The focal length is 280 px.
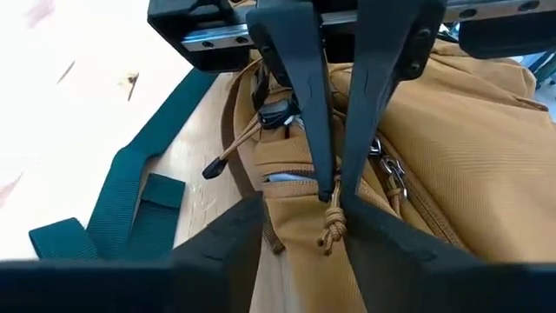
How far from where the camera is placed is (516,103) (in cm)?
23.3

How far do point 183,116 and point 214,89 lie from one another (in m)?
0.049

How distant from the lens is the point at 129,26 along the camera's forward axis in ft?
0.980

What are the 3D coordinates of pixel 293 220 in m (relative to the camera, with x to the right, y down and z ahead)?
(0.008, 0.031, 0.135)

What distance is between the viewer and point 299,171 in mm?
134

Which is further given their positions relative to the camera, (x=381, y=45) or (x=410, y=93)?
(x=410, y=93)

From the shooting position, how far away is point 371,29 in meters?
0.103

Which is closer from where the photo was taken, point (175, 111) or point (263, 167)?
point (263, 167)

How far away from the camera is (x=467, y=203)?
16.1cm

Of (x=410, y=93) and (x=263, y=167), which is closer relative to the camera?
(x=263, y=167)

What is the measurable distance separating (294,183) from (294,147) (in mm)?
19

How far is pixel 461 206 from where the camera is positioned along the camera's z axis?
162 mm

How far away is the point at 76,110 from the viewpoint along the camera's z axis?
0.716 ft

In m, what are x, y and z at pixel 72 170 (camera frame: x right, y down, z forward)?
(-0.139, 0.011, 0.189)

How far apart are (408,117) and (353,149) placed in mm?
103

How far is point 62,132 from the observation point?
0.668 ft

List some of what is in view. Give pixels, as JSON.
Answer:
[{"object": "knotted zipper cord", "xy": [331, 223]}]

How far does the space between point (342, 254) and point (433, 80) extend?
18.1 cm
